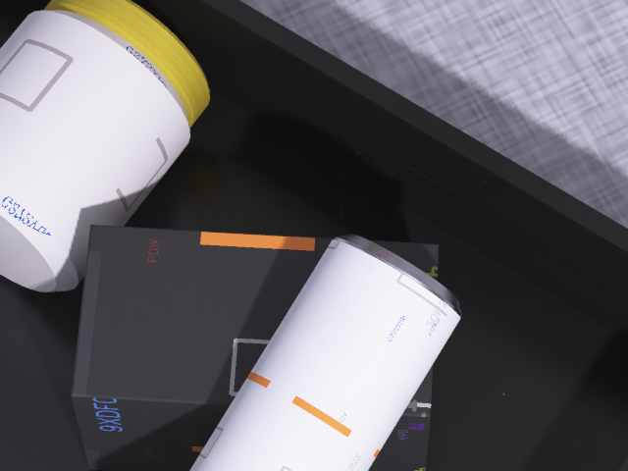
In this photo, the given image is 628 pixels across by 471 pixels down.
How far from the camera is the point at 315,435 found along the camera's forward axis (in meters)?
0.863

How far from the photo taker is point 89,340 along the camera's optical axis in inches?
36.03

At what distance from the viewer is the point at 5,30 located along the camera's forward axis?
106.0cm

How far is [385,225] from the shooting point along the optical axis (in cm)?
102.1

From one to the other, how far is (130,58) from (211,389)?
0.458ft

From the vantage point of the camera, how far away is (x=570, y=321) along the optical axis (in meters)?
1.002

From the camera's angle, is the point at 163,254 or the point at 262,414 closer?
the point at 262,414

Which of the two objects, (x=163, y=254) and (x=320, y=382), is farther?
(x=163, y=254)

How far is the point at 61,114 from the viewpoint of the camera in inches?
37.52

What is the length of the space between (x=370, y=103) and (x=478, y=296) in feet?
0.315

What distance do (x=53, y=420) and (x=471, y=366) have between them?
0.164 meters

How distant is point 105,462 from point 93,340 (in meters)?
0.072

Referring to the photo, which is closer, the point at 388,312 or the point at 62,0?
the point at 388,312

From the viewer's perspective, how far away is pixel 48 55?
3.162 feet

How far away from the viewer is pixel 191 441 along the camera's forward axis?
0.940 metres

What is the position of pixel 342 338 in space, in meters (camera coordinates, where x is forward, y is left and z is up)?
(0.867, -0.010, -0.035)

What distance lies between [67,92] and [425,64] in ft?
0.564

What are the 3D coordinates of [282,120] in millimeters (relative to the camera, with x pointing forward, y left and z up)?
(1028, 13, 47)

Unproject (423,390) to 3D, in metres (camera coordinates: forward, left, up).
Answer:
(0.906, -0.039, -0.055)

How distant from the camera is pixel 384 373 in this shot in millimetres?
869

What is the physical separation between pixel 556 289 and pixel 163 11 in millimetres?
192
